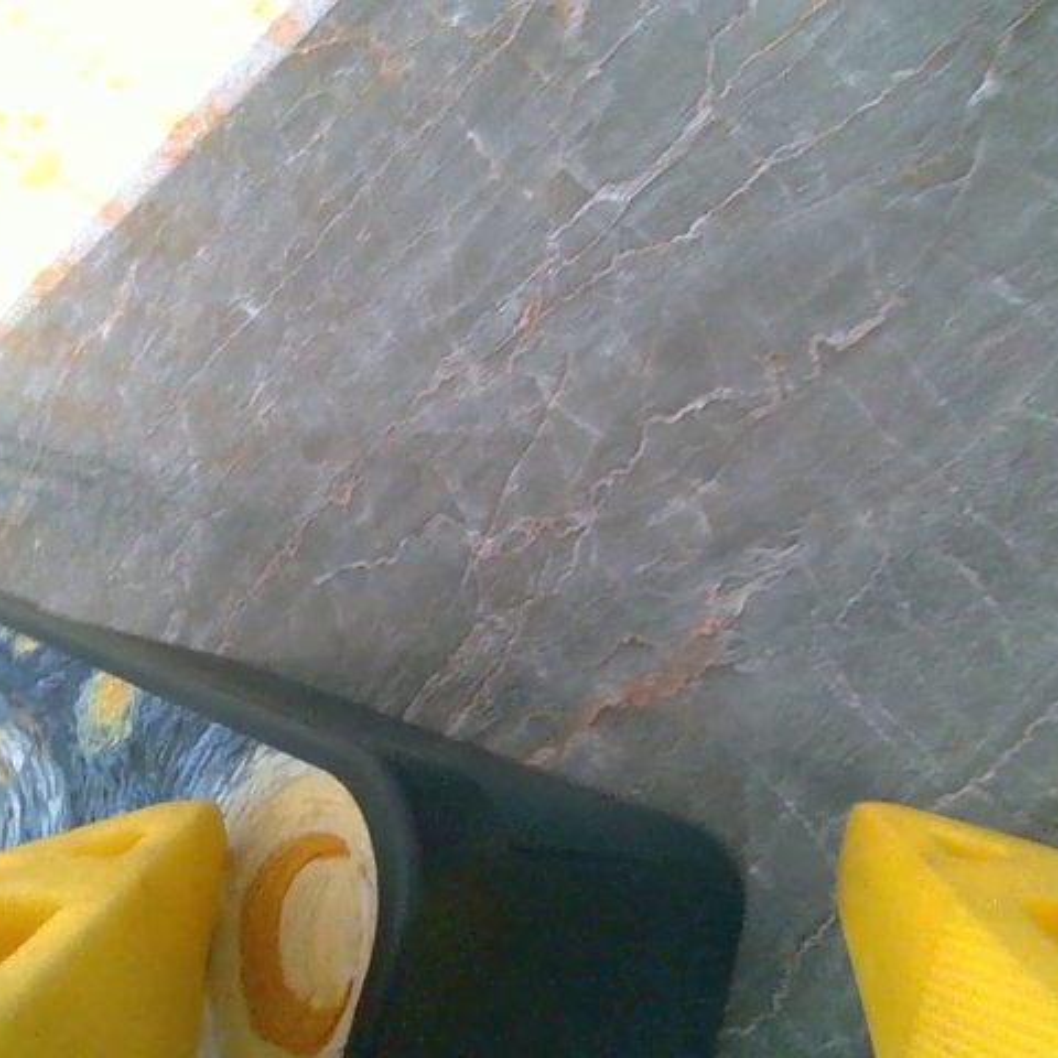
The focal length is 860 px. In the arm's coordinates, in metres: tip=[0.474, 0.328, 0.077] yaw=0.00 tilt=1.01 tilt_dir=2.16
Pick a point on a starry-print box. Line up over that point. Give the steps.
Starry-print box: at (433, 898)
Spot straight below the gripper: (541, 845)
Offset right in the image ≈ 0.004 m
Offset up in the image ≈ -0.003 m
Image right, in the arm's axes = (cos(yaw), sin(yaw)) = (cos(0.00), sin(0.00)) = (1.000, 0.000)
Image up, in the arm's axes = (-sin(yaw), cos(yaw)) = (0.000, 1.000)
Move = offset right · image right + offset up · image up = 0.004 · (1.000, 0.000) + (-0.003) · (0.000, 1.000) = (0.004, -0.003) m
Goal = tip + move = (0.474, 0.328) + (0.004, -0.003) = (0.478, 0.325) m
Distance to move = √(0.004² + (-0.003)²) = 0.005 m
Lined up before moving (within 0.02 m)? 0.005 < 0.02, so yes
